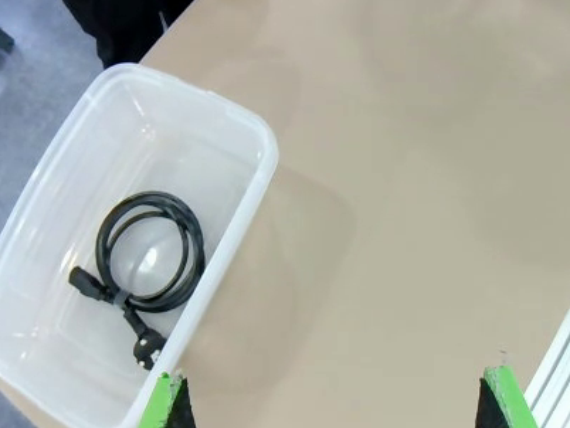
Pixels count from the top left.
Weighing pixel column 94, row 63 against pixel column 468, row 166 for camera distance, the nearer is pixel column 468, row 166.
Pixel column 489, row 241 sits 538 millimeters from the camera.
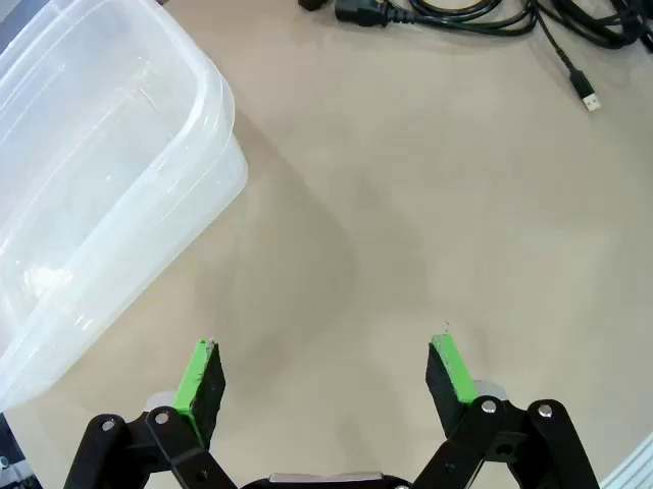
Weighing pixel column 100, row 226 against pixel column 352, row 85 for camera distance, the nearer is pixel column 100, row 226.
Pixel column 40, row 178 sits 270 millimeters from the camera.
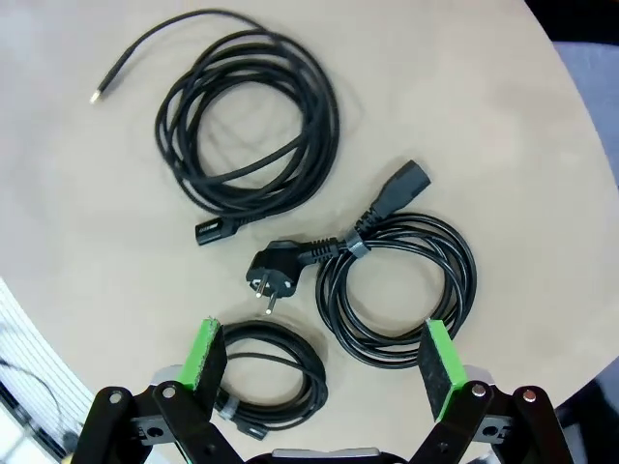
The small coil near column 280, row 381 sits 312 millimeters from the camera.
